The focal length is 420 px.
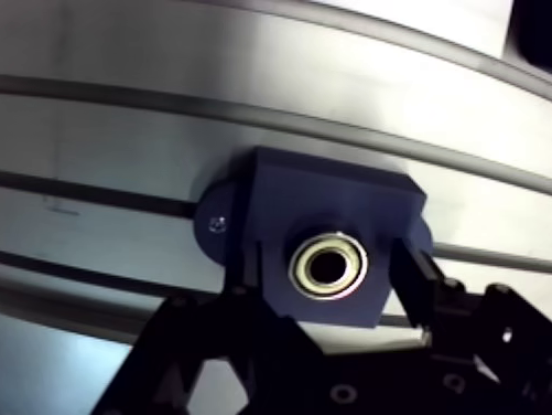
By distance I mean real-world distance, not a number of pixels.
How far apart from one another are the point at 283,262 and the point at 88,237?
0.101 meters

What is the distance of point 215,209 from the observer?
18.9 cm

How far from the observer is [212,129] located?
0.599 feet

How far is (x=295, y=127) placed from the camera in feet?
0.618

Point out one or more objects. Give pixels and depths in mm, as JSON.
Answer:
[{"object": "bearing", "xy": [329, 265], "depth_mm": 180}, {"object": "housing", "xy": [341, 199], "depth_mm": 173}, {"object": "table", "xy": [65, 132], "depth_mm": 178}]

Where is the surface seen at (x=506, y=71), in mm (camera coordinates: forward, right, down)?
(181, 116, -68)

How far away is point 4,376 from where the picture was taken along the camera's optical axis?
0.749 ft

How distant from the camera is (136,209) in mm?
198

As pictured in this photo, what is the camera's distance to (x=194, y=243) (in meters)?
0.206

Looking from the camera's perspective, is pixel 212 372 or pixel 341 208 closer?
pixel 341 208

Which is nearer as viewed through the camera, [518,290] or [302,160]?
[302,160]

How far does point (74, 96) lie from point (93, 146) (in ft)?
0.083

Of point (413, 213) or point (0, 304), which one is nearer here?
point (413, 213)

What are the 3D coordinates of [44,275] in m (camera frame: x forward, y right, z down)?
(0.211, -0.130, 0.038)

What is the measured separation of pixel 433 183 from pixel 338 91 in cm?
6.7

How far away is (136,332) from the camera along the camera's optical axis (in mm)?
222

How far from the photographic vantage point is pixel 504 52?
17.2cm

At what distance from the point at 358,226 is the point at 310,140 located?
4.4 cm
